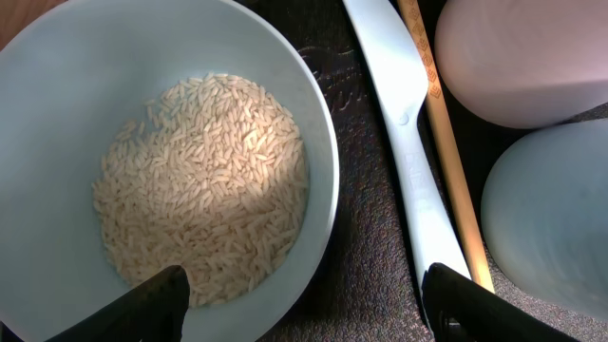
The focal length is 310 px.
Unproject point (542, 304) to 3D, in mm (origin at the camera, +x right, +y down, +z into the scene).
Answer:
(99, 56, 128)

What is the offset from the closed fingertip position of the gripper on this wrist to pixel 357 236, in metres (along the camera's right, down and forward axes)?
(0.023, -0.006, 0.040)

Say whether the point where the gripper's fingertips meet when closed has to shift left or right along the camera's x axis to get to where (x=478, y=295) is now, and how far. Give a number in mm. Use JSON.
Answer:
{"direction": "right", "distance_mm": 40}

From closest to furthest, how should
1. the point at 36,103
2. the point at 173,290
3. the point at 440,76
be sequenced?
the point at 173,290 < the point at 36,103 < the point at 440,76

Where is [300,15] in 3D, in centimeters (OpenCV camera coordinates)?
(-0.3, -7.2, 14.2)

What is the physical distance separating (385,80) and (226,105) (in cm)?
6.9

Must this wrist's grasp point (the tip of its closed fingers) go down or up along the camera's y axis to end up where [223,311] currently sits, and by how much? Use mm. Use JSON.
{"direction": "down", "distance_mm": 19}

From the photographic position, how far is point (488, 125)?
0.134 metres

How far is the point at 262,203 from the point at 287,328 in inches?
2.23

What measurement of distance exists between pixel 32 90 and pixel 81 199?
44 millimetres

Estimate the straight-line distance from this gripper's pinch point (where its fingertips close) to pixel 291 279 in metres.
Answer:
0.010

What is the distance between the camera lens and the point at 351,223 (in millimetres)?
135

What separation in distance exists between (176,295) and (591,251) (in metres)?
0.117

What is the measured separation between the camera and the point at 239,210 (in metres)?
0.125

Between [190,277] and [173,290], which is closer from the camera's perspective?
[173,290]

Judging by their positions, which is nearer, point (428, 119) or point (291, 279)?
point (291, 279)

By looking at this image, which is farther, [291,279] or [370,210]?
[370,210]

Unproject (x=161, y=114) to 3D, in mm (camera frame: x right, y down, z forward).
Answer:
(-64, -25, 136)

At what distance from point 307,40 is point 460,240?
4.38 inches

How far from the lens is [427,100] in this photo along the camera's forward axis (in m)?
0.135

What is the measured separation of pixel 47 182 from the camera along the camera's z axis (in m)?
0.117

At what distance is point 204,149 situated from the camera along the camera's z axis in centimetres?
12.9

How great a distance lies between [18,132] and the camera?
0.356 ft

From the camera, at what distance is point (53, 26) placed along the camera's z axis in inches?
3.93

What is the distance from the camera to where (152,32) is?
11.3 cm

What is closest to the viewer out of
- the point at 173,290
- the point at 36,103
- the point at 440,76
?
the point at 173,290

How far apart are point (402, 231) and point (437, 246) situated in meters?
0.015
